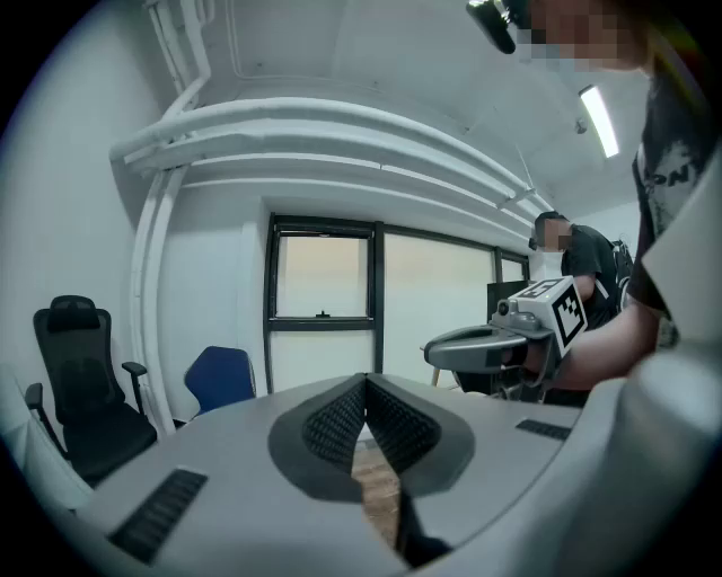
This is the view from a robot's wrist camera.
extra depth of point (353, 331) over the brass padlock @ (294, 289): not in frame
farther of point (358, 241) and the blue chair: point (358, 241)
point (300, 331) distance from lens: 4.3 feet
